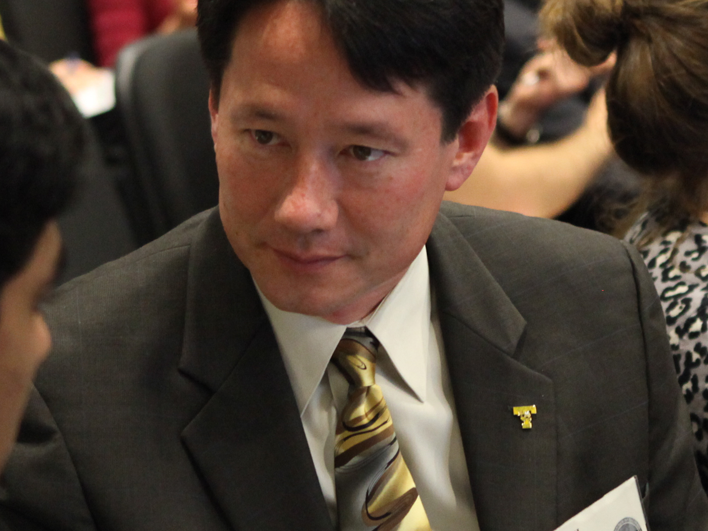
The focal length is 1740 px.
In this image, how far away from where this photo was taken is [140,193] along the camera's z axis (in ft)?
9.26

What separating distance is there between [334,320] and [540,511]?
0.24 metres

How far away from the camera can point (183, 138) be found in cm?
277

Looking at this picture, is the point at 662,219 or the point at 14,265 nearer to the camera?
the point at 14,265

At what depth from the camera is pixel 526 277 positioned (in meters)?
1.60

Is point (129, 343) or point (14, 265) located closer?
point (14, 265)

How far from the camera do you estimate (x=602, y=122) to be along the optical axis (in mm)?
2649

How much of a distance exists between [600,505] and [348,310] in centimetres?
28

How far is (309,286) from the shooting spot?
4.77 ft

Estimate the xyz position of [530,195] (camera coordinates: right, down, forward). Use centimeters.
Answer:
(27, -11, 265)

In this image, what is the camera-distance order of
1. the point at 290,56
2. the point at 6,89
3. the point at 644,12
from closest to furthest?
1. the point at 6,89
2. the point at 290,56
3. the point at 644,12

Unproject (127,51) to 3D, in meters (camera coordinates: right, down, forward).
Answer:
(-0.36, -0.34, 2.84)

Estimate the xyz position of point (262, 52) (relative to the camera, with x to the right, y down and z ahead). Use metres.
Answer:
(-0.07, -0.17, 1.44)

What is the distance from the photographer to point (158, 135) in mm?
2753

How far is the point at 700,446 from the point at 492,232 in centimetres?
32

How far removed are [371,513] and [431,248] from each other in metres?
0.27

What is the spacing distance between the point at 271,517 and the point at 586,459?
12.1 inches

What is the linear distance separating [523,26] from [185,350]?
1638mm

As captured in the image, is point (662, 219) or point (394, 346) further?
point (662, 219)

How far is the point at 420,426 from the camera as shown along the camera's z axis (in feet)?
4.98

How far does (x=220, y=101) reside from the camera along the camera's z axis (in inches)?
58.9

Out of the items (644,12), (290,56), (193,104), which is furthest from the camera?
(193,104)

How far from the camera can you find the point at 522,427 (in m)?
1.51
